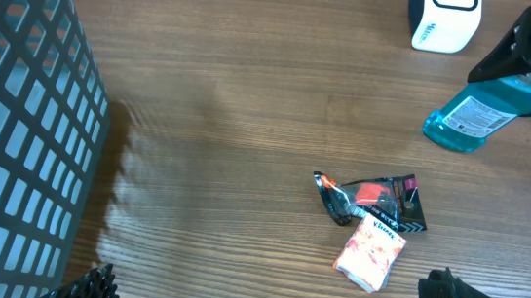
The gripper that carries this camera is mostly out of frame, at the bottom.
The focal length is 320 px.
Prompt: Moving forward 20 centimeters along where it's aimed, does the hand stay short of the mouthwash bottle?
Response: yes

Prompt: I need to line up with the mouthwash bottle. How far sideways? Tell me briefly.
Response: 25.0 centimeters right.

